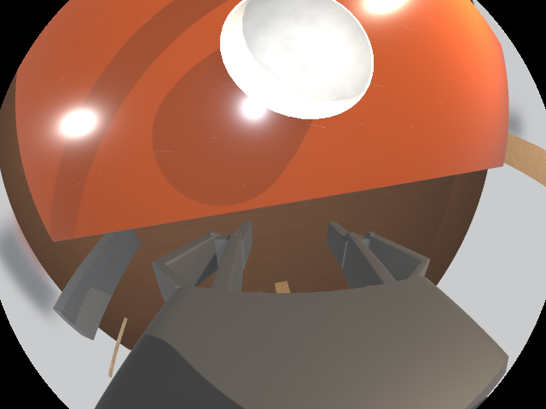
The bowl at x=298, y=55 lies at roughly 0.159 m from the camera.
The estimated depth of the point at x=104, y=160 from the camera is 0.173 m.
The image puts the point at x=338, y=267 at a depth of 1.751 m.
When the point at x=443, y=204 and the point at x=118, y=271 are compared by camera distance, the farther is the point at x=443, y=204.
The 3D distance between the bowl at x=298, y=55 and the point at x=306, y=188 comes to 0.176 m.
